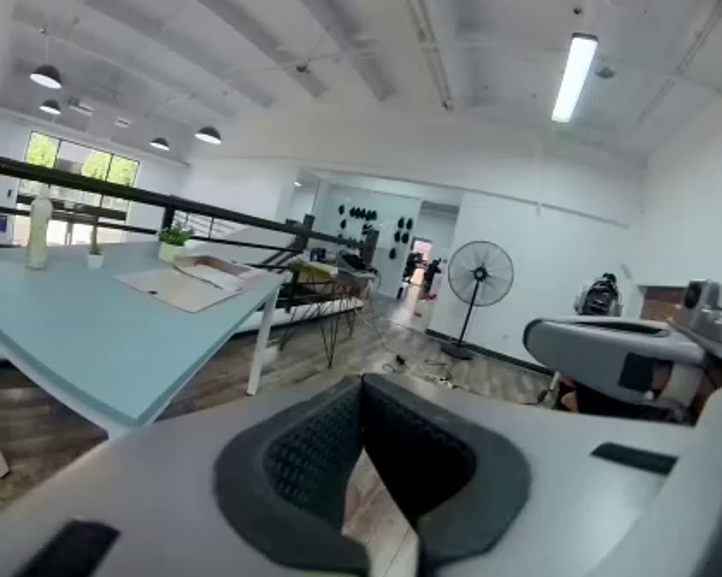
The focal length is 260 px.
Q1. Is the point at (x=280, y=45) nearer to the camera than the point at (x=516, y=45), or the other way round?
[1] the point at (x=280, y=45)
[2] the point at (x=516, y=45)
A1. [2]

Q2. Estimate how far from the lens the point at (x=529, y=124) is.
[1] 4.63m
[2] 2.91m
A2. [2]

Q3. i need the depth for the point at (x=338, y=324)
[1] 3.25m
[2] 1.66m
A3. [1]

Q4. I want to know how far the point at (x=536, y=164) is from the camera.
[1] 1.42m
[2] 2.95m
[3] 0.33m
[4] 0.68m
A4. [2]

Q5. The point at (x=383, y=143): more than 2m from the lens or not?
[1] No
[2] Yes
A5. [2]

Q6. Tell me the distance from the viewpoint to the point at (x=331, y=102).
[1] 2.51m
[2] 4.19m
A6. [2]

